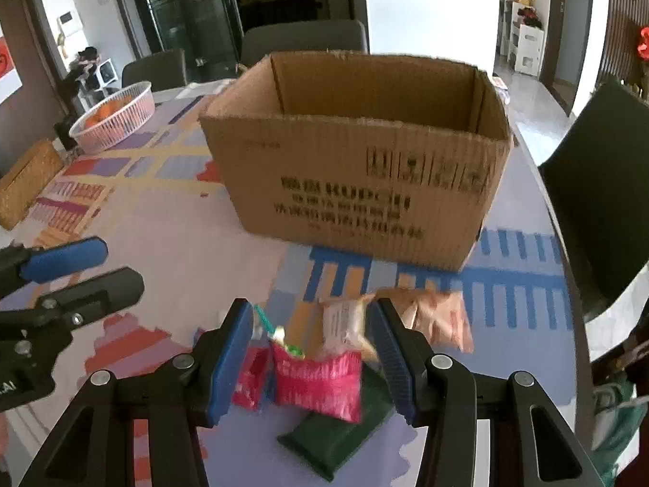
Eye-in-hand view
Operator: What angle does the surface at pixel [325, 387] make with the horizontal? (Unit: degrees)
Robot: 37 deg.
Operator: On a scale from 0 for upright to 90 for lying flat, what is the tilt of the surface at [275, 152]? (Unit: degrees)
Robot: 2 deg.
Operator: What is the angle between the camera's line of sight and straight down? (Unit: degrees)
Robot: 37 deg.
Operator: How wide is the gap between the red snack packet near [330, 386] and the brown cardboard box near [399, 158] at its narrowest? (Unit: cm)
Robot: 10.2 centimetres.
